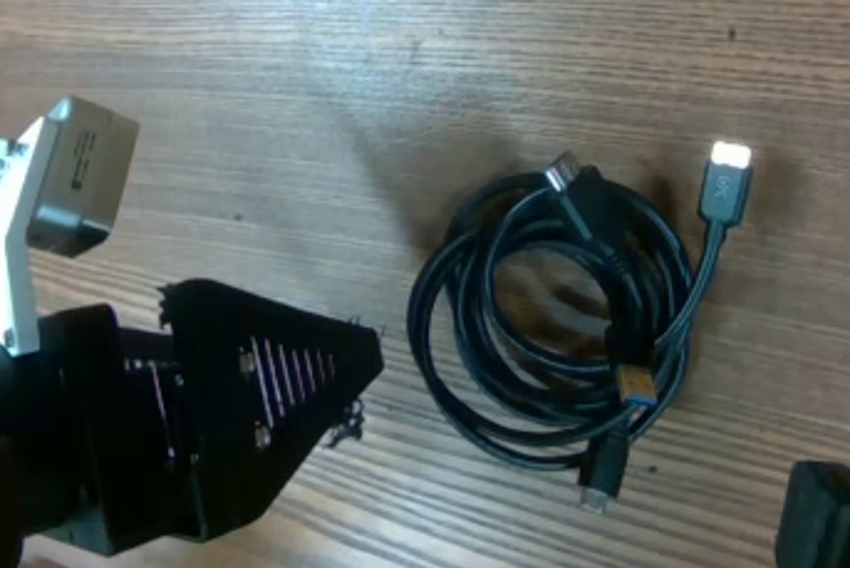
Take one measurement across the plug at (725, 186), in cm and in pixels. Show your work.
Real size ≈ 2.8 cm
Opposite edges: (719, 224), (733, 143)
Size in pixels = √((733 − 719)² + (224 − 143)²) = 82 px
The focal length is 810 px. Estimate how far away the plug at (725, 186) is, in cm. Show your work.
Depth = focal length × real size ÷ size in pixels = 810 × 2.8 ÷ 82 = 27.7 cm
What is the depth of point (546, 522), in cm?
35.8
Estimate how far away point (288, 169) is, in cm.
39.3
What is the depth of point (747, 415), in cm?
31.3
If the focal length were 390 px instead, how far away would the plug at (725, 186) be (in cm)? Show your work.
Depth = focal length × real size ÷ size in pixels = 390 × 2.8 ÷ 82 = 13.3 cm
